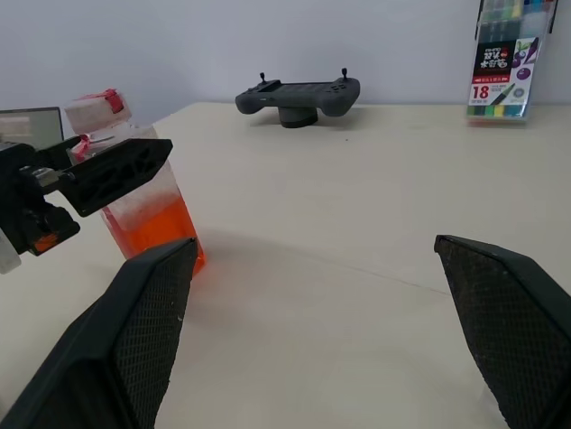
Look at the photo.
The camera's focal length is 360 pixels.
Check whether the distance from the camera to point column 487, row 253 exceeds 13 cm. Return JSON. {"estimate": false}
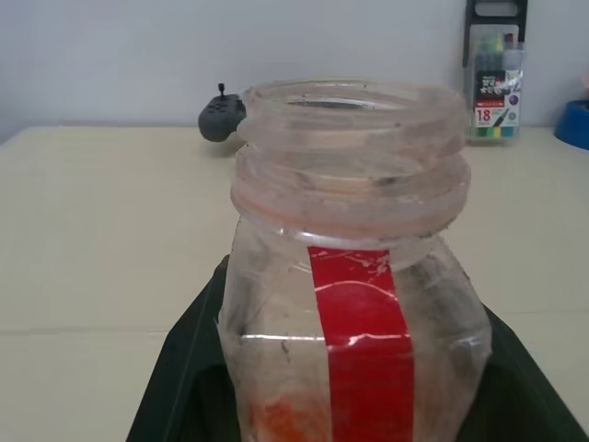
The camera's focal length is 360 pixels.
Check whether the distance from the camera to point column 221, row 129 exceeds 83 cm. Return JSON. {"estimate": false}
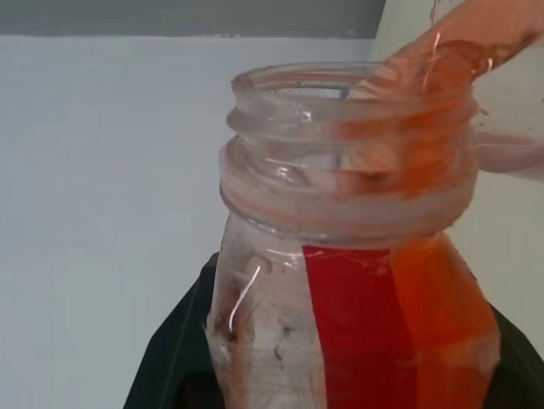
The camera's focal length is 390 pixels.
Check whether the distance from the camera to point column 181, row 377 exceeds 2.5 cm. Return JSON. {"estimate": true}
